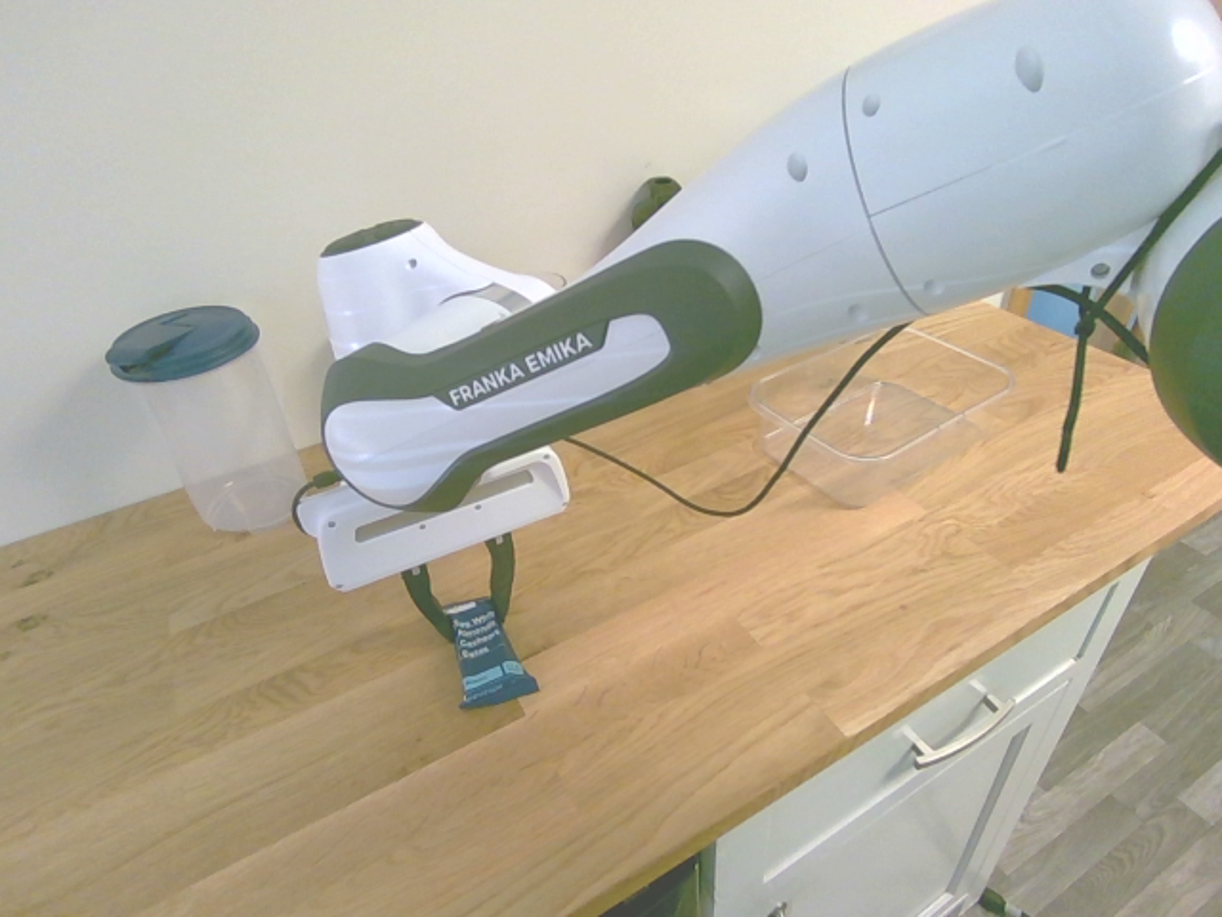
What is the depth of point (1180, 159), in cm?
24.9
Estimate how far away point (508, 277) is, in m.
0.466
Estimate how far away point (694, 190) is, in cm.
32.1
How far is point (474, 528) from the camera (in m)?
0.596
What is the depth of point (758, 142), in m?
0.310
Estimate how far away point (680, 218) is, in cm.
30.9
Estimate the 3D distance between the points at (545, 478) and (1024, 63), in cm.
42.5
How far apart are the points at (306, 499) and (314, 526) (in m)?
0.020
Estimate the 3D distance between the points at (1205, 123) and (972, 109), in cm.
6.9
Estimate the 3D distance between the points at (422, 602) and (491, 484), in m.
0.118
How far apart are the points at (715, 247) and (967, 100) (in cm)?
9.9
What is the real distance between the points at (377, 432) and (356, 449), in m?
0.018
